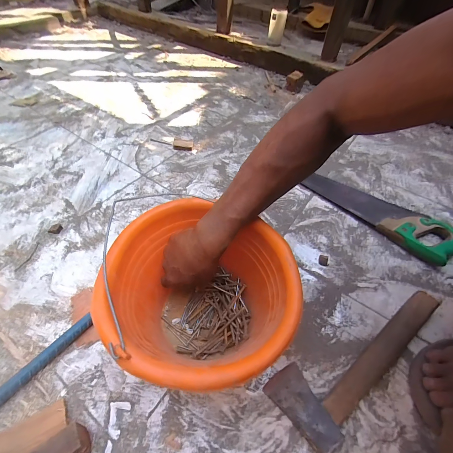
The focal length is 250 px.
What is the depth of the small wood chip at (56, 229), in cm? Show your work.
Endpoints: (48, 229), (62, 229)
True span ~ 3.1 cm
Span in pixels = 62 - 48 = 14 px
Distance = focal length * true span / span in pixels = 250 * 3.1 / 14 = 55.4 cm
